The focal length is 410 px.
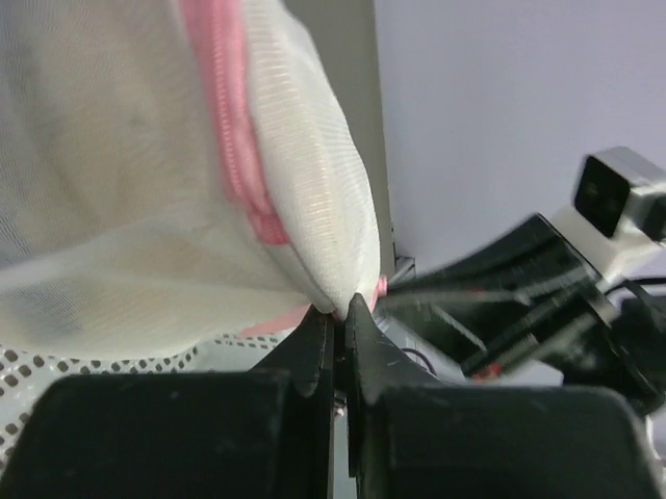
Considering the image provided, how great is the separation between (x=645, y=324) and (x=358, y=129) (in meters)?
0.454

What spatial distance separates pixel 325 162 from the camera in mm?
126

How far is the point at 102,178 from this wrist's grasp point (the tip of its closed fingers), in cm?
10.0

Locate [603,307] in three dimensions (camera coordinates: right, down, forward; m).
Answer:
(0.148, 0.032, 0.226)

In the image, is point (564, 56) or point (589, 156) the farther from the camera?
point (564, 56)

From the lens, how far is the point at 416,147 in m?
0.717

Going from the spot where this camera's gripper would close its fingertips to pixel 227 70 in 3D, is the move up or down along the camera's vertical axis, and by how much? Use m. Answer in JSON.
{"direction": "up", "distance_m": 0.071}

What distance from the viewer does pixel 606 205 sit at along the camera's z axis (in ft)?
0.766

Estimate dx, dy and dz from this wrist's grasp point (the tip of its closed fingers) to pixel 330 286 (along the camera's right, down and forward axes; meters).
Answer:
(-0.003, -0.008, -0.029)

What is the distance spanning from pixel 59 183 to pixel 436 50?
619 millimetres

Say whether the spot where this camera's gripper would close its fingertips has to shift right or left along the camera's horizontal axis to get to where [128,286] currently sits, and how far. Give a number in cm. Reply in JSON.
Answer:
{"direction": "left", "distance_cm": 7.7}

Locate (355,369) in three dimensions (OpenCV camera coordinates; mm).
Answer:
(3, 24, 80)

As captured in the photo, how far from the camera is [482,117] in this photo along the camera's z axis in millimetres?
638

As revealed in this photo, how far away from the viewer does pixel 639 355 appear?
0.850 ft

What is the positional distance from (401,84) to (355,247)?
0.625 m

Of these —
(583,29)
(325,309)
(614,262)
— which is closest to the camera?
(325,309)

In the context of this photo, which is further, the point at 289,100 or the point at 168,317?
the point at 168,317

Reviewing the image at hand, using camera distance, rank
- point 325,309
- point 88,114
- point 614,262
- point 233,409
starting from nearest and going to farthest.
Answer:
point 233,409, point 325,309, point 88,114, point 614,262

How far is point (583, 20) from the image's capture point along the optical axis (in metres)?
0.522

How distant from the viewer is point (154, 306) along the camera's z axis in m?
0.148

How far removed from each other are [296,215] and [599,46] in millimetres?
594

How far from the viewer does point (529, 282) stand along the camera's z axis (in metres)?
0.230

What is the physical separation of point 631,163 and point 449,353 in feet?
0.500

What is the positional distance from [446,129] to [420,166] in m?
0.082

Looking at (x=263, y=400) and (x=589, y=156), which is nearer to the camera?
(x=263, y=400)

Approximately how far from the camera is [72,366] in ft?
1.046

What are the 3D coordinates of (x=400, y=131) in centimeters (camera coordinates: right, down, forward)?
(10.9, -21.0, 71.8)
